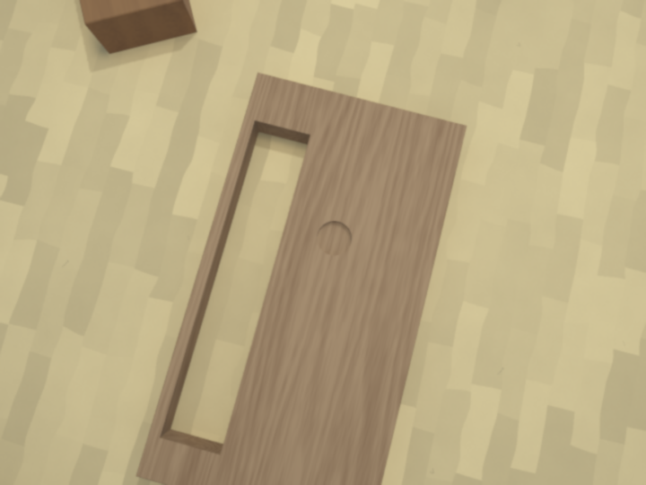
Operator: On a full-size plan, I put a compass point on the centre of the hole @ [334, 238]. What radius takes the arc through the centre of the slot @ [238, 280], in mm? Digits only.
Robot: 51
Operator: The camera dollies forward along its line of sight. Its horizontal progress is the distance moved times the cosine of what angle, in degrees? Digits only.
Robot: 82
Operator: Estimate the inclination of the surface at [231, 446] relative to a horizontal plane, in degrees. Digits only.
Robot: 0
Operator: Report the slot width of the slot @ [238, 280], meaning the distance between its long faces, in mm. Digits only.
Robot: 30
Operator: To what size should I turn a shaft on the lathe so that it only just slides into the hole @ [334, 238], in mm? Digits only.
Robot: 17
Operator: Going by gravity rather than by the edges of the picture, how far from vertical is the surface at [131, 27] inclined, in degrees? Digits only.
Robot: 0
